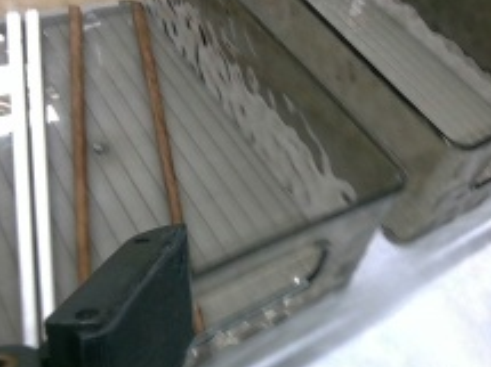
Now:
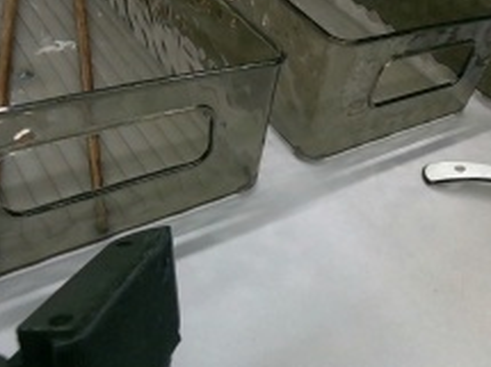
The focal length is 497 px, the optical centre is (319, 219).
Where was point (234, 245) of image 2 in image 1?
[334, 357]
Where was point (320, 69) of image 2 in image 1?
[430, 169]
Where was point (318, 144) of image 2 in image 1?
[413, 229]
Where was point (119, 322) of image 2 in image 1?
on the gripper
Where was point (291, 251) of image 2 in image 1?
[393, 362]
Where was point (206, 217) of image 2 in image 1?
[303, 324]
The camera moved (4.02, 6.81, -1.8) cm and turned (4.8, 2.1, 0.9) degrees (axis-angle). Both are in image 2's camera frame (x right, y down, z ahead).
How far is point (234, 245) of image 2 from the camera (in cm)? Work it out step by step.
Same point in image 1: (334, 357)
Lens distortion: small
With the camera's turn undone = (334, 357) rotated by (-4.8, -2.1, -0.9) degrees = (318, 403)
Disparity in y = 403 − 245 = 158 px
Pixels from centre = 403 − 219 = 184 px
Depth = (focal length × move down − pixels from centre × move ahead) / disparity = (497 × 6.81 − 184 × (-1.8)) / 158 = (3384.57 − (-331.2)) / 158 = 3715.77 / 158 = 23.5 cm
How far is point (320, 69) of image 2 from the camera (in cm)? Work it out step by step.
Same point in image 1: (430, 169)
Lens distortion: small
With the camera's turn undone = (430, 169) rotated by (-4.8, -2.1, -0.9) degrees = (410, 209)
Disparity in y = 209 − 69 = 140 px
Pixels from centre = 209 − 219 = -10 px
Depth = (focal length × move down − pixels from centre × move ahead) / disparity = (497 × 6.81 − (-10) × (-1.8)) / 140 = (3384.57 − 18) / 140 = 3366.57 / 140 = 24.0 cm
